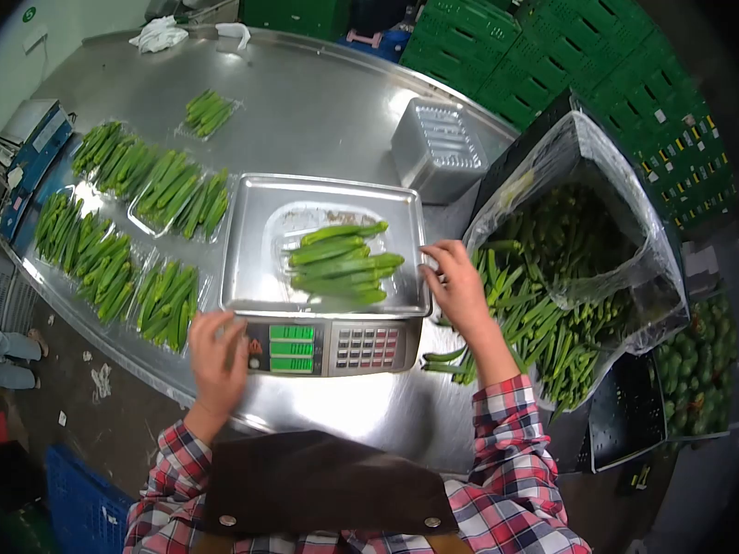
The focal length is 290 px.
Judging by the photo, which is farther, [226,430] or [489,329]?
[226,430]

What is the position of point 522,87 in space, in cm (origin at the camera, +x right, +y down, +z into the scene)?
(100.8, -122.3, 134.6)

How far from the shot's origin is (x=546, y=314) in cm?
57.6

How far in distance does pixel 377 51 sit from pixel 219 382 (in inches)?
90.78

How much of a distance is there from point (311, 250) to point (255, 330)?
153 millimetres

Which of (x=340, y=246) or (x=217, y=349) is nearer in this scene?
(x=217, y=349)

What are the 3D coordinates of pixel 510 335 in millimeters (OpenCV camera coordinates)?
(332, 137, 600)

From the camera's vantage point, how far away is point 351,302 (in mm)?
423

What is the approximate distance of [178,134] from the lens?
52.8cm

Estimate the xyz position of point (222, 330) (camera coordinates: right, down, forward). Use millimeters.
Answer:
(-171, 62, 295)

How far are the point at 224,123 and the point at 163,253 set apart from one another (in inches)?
14.29

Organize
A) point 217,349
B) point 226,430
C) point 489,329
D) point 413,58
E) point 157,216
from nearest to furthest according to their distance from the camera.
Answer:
1. point 217,349
2. point 489,329
3. point 226,430
4. point 157,216
5. point 413,58

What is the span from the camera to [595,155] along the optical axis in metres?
0.294

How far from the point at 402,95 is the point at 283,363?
807 mm

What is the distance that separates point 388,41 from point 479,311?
2161 mm

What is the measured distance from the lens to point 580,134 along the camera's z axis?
1.045ft

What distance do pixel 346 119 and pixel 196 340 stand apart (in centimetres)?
65.8

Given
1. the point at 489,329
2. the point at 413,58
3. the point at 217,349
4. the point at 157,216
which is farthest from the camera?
the point at 413,58

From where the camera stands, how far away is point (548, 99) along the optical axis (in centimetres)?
134.6

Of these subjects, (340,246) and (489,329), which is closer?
(489,329)

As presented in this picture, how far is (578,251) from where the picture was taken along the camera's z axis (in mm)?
566

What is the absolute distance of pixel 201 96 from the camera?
21.26 inches

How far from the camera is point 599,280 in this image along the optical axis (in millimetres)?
452
